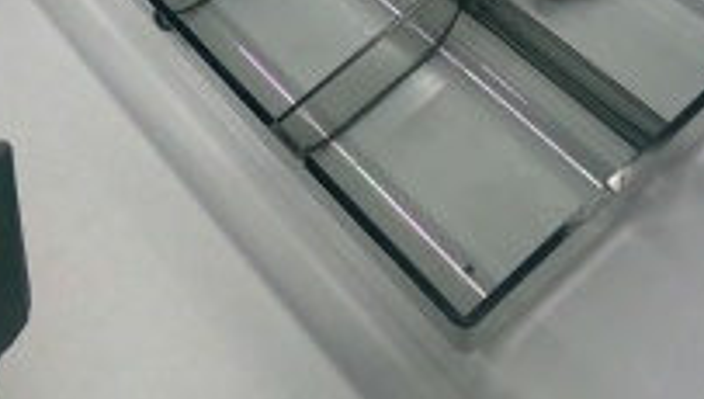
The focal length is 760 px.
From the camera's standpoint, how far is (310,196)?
18.6cm

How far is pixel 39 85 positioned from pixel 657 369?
17.2 centimetres

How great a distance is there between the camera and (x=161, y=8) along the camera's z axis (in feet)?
0.512

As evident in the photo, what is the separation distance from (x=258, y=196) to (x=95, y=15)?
0.079m

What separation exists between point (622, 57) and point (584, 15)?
1.5 centimetres

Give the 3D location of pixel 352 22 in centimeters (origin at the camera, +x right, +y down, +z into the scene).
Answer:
(0.0, -4.8, 20.1)

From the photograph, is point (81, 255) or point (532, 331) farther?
point (81, 255)

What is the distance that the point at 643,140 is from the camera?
177mm

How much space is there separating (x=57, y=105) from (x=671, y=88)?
0.161 meters

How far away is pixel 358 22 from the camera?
0.200 meters

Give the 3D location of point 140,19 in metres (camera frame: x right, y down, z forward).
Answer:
(-0.061, -0.052, 0.212)

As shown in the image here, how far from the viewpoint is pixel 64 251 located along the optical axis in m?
0.190

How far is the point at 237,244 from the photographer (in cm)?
18.4

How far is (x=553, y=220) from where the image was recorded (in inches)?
6.91

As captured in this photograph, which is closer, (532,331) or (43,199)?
(532,331)

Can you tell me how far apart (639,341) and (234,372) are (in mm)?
88

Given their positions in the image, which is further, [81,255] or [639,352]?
[81,255]

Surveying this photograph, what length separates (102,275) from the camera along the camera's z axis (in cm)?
18.6

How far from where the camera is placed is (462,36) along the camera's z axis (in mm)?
194

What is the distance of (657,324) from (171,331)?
0.108m

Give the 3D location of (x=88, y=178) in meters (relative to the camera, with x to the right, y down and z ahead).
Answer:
(-0.070, -0.006, 0.196)
